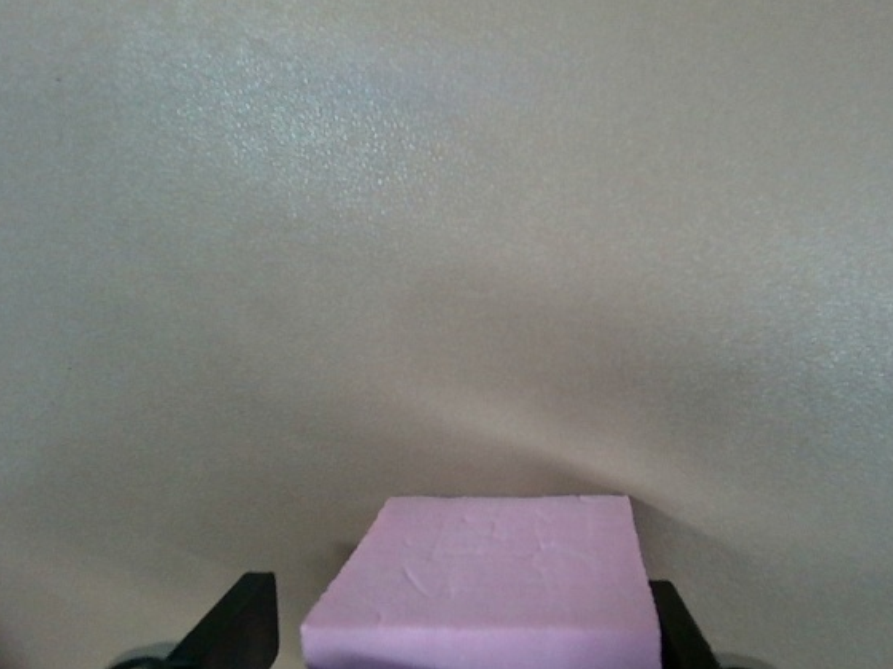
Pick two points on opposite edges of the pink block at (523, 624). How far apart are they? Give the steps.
Real span ≈ 6.1 cm
Endpoints: (303, 624), (657, 624)
Span in the image = 657 − 303 = 354 px
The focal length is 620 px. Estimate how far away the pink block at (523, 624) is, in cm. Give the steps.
Distance from the camera = focal length × real span ÷ span in the image = 620 × 6.1 ÷ 354 = 10.7 cm
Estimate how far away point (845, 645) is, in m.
0.163
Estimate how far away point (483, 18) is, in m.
0.141
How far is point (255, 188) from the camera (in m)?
0.154
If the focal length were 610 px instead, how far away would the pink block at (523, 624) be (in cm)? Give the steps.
Distance from the camera = focal length × real span ÷ span in the image = 610 × 6.1 ÷ 354 = 10.5 cm
